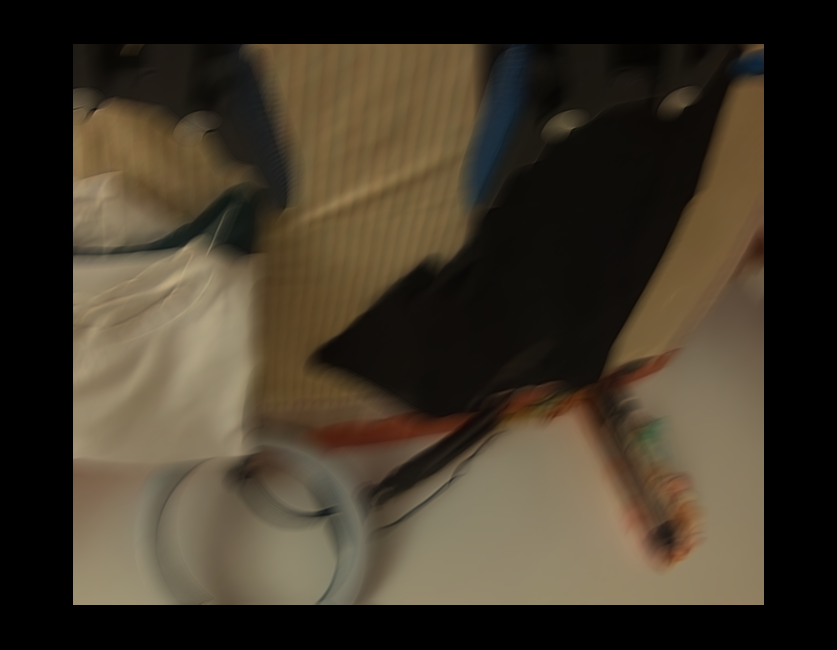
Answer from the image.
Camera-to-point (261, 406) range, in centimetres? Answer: 36.7
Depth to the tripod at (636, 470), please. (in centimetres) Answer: 50.0
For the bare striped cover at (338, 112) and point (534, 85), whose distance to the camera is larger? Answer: bare striped cover at (338, 112)
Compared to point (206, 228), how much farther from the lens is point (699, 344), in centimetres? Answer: 62.5
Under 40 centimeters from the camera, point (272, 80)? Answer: yes
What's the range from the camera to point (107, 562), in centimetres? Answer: 28.4
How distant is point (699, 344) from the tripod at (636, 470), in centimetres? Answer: 51.0
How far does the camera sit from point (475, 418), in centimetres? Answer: 50.1
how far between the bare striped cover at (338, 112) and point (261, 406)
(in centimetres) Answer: 27.8
